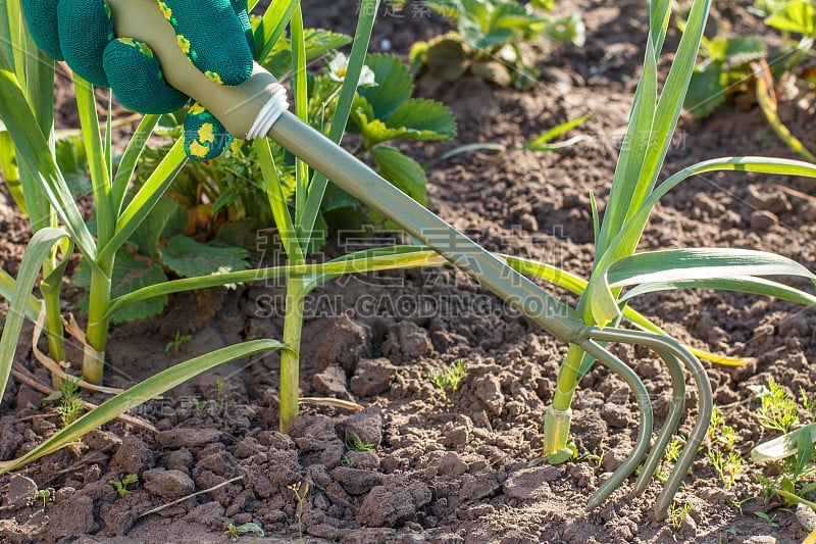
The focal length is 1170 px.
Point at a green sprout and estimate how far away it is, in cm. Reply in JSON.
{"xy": [300, 498], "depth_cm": 59.1}
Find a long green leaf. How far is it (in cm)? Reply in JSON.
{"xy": [279, 273], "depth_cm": 58.6}
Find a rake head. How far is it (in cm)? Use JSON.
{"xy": [645, 407], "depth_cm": 56.3}
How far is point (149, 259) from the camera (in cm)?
71.3
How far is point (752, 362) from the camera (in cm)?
70.8
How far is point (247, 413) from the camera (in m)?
0.652
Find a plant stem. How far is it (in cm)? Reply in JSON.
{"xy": [292, 355], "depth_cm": 62.0}
